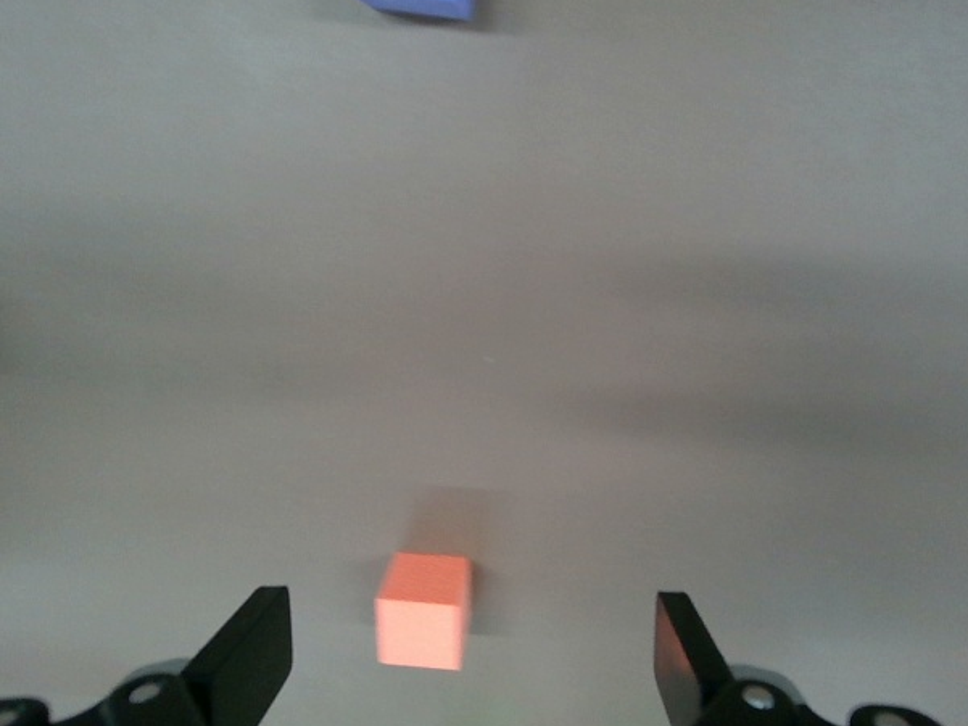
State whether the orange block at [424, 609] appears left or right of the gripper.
Left

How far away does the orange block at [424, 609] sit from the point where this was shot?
46.5 cm

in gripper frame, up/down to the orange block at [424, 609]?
14.9 cm down

